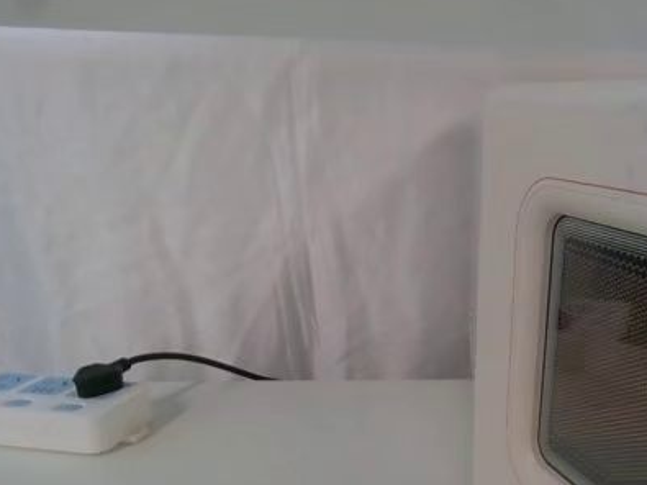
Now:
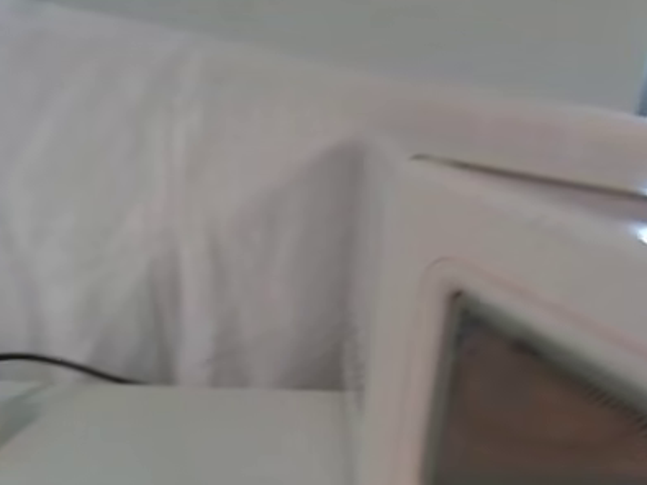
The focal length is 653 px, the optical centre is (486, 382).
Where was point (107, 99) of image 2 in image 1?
[236, 108]
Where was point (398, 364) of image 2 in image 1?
[506, 313]
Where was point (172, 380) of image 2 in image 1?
[310, 377]
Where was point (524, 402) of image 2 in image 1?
[640, 325]
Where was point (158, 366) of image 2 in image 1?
[297, 365]
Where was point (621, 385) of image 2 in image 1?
out of view
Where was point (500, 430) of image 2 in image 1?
[616, 365]
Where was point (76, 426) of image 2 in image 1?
[217, 416]
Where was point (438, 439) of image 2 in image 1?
[551, 390]
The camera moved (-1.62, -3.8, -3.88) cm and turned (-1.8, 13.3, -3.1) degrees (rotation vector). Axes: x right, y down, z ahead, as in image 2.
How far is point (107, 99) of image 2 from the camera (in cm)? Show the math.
Match in image 1: (236, 108)
Lens distortion: small
With the camera's turn undone = (236, 108) rotated by (1.8, -13.3, 3.1) degrees = (55, 27)
Parallax in y = 27 - 99 = -72 px
Pixels from centre = 27 - 382 = -355 px
Depth = (focal length * move down - pixels from centre * move ahead) / parallax = (653 * (-3.8) - (-355) * (-3.88)) / (-72) = (-2481.4 - 1377.4) / (-72) = -3858.8 / (-72) = 53.6 cm
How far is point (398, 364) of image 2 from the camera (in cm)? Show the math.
Match in image 1: (506, 313)
Lens distortion: small
With the camera's turn undone = (506, 313) rotated by (1.8, -13.3, 3.1) degrees = (357, 288)
Parallax in y = 288 - 364 = -76 px
Pixels from centre = 288 - 382 = -94 px
Depth = (focal length * move down - pixels from centre * move ahead) / parallax = (653 * (-3.8) - (-94) * (-3.88)) / (-76) = (-2481.4 - 364.72) / (-76) = -2846.12 / (-76) = 37.4 cm
